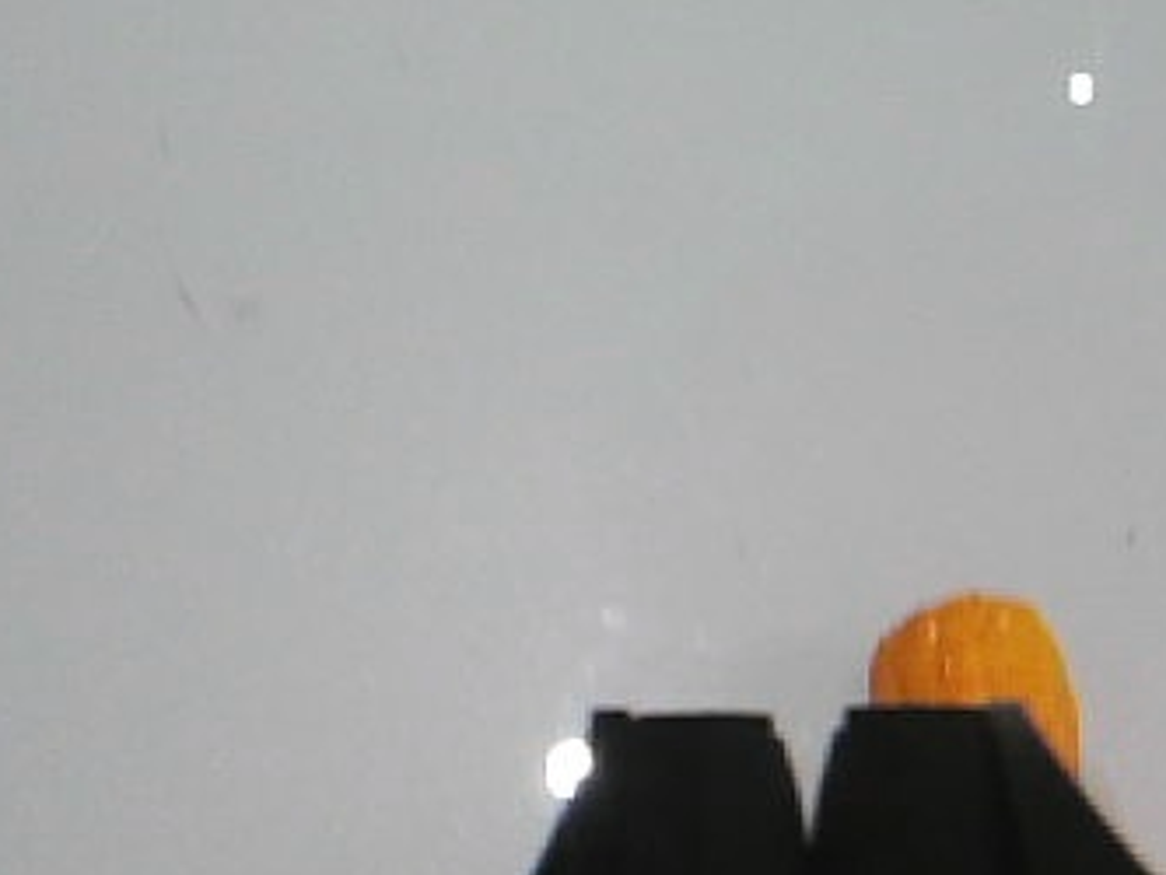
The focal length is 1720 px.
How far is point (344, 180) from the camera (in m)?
0.572
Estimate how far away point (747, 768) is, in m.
0.108
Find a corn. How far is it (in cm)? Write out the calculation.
Position in the image: (971, 663)
Opposite edges: (891, 631), (1080, 697)
Apparent span = √((1080 - 891)² + (697 - 631)²) = 200 px
True span ≈ 4.2 cm
Distance = focal length × true span / apparent span = 1720 × 4.2 / 200 = 36.1 cm
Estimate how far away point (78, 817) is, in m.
0.409
